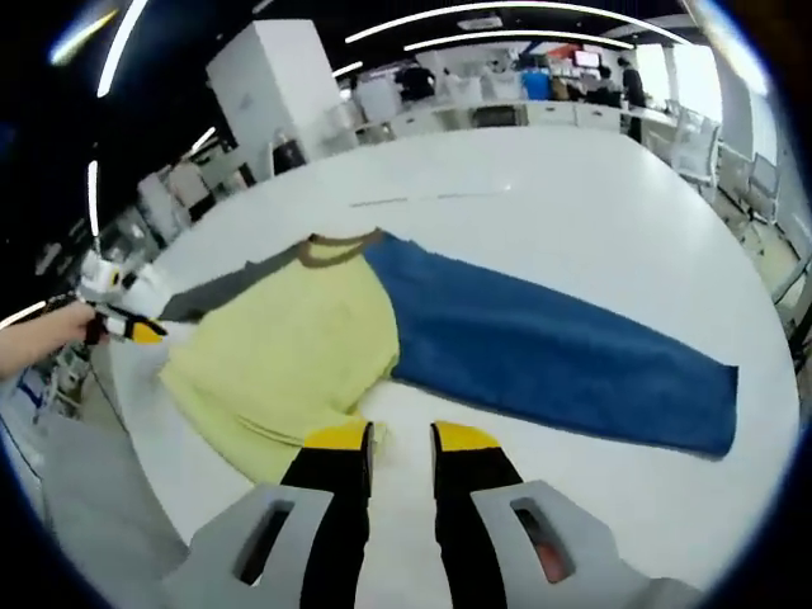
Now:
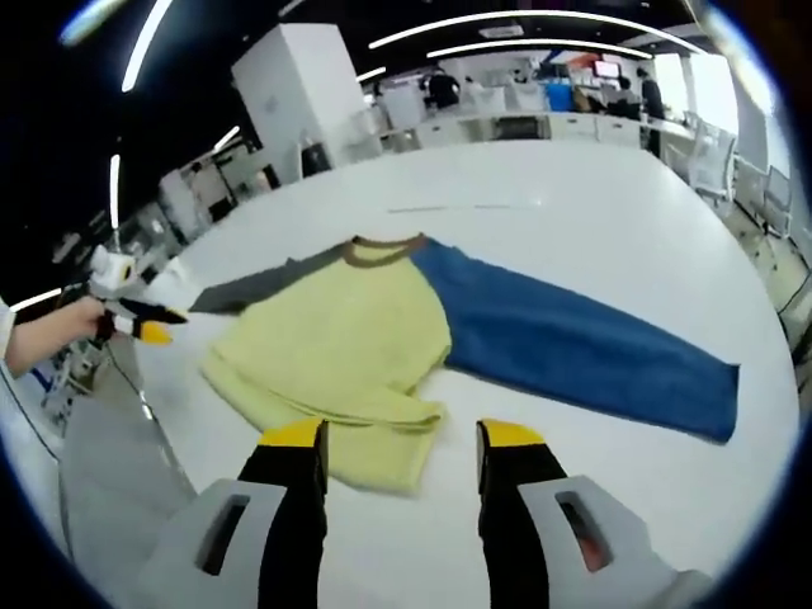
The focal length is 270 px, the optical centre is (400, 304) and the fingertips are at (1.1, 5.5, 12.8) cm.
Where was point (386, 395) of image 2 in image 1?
[325, 412]
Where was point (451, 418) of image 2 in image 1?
[394, 437]
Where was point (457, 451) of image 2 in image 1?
[402, 472]
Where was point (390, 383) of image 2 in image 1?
[331, 399]
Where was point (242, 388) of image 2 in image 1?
[199, 404]
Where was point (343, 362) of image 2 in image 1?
[288, 373]
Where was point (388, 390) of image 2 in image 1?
[328, 406]
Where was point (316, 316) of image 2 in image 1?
[267, 323]
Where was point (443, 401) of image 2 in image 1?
[385, 420]
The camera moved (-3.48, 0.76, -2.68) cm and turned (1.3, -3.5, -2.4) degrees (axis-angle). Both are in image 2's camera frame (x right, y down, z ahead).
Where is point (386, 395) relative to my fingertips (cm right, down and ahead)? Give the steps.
Same point in image 1: (325, 412)
Lens distortion: too large to triangulate
Depth ≈ 21.2 cm
Right of the camera ≈ -1.2 cm
Down from the camera ≈ 7.4 cm
Offset = (right, down, depth) − fingertips = (-1.2, 7.4, 21.2) − (1.1, 5.5, 12.8) = (-2.3, 1.9, 8.4) cm
Is that point where the fingertips would close? no
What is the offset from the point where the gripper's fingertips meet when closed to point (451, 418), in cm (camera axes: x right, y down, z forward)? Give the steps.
Same point in image 1: (394, 437)
Lens distortion: too large to triangulate
Depth ≈ 19.3 cm
Right of the camera ≈ 3.9 cm
Down from the camera ≈ 8.8 cm
Offset = (right, down, depth) − fingertips = (3.9, 8.8, 19.3) − (1.1, 5.5, 12.8) = (2.8, 3.3, 6.5) cm
Is that point where the fingertips would close? no
